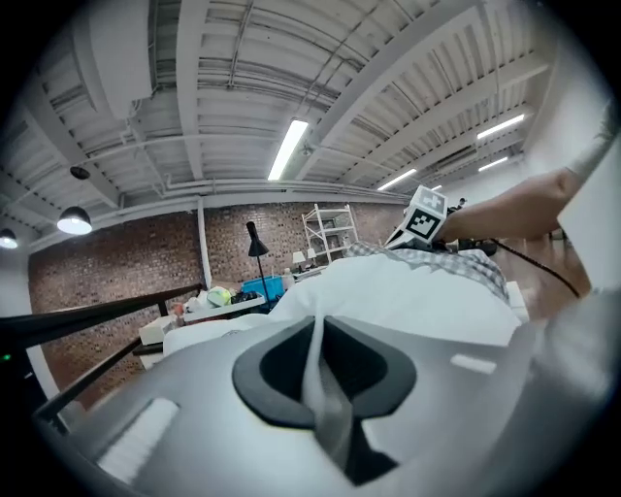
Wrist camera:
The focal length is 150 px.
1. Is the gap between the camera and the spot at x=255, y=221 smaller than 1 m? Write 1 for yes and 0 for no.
0
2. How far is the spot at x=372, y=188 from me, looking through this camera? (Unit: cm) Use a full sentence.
The spot at x=372, y=188 lies at roughly 454 cm from the camera.
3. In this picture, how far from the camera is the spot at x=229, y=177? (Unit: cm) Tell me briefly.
The spot at x=229, y=177 sits 262 cm from the camera.
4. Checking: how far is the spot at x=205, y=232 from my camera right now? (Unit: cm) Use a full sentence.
Looking through the camera, the spot at x=205, y=232 is about 236 cm away.
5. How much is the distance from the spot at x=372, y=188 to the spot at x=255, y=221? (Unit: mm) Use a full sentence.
A straight line from the spot at x=372, y=188 to the spot at x=255, y=221 would be 3791 mm long.
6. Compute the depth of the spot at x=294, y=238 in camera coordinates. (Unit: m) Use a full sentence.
Relative to the camera, the spot at x=294, y=238 sits at a depth of 3.23 m.
